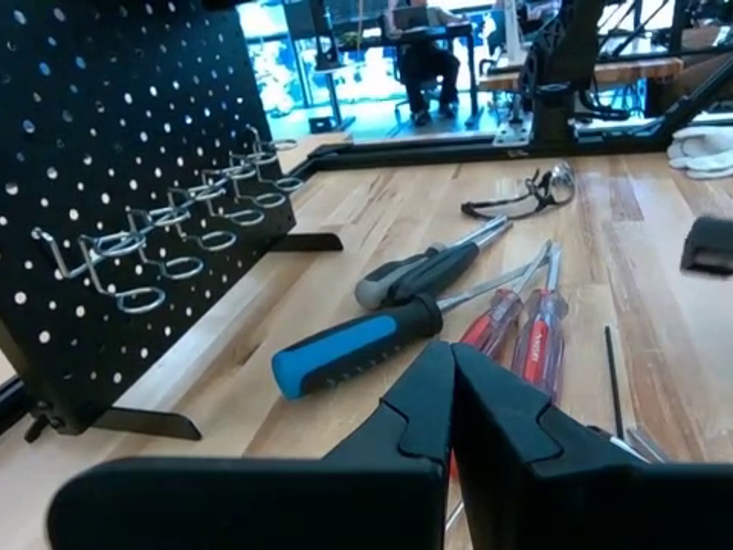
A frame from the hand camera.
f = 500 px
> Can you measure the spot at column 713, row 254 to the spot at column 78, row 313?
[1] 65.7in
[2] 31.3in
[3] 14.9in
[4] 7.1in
3
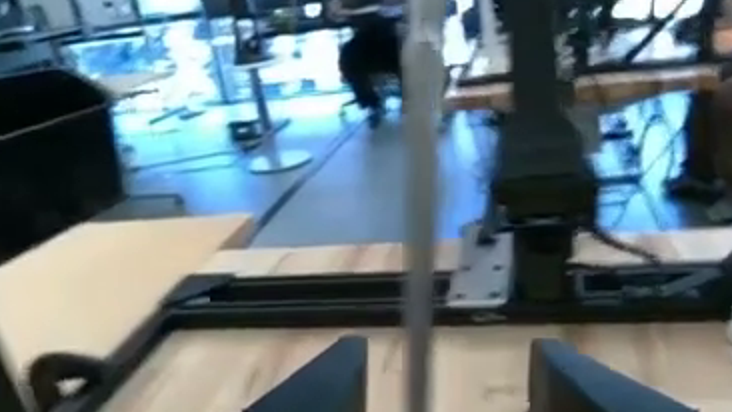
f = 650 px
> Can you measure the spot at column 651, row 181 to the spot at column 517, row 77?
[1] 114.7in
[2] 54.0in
1
